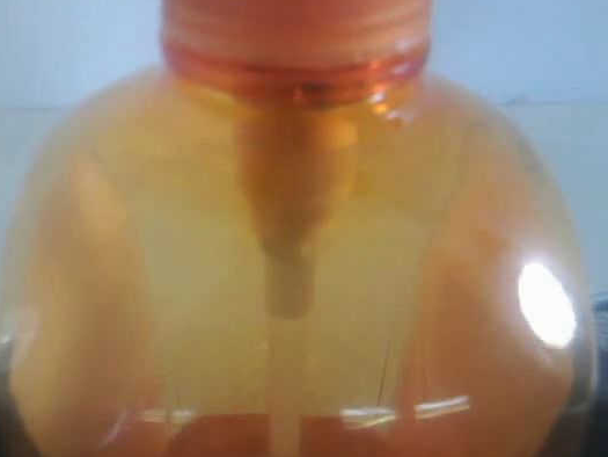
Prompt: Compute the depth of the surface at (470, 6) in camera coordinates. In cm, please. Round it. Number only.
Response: 52

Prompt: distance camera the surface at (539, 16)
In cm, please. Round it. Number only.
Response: 53

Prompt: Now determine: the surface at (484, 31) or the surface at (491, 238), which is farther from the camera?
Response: surface at (484, 31)

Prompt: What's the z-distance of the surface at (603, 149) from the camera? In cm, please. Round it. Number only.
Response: 53

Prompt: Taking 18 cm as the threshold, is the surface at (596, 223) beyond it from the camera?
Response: Yes

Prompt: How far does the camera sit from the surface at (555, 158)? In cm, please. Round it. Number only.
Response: 51

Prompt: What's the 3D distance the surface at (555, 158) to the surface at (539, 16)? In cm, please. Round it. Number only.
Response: 13

